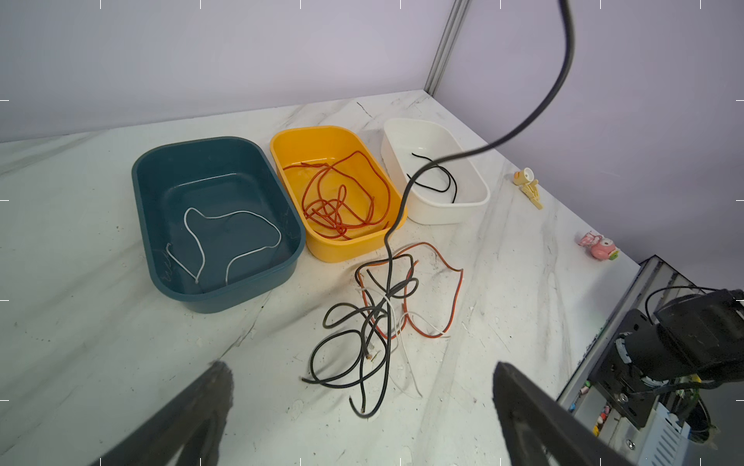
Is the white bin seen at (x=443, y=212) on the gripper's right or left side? right
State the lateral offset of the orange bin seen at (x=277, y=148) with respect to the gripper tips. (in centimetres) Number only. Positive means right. -14.4
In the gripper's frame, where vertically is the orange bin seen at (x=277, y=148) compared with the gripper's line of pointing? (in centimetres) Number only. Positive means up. +0.2
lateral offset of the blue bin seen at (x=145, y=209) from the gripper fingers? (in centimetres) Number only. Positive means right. -25.7
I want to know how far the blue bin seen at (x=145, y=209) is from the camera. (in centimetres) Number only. 31.0
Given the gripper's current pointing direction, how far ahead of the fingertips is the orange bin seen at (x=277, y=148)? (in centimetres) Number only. 39.7
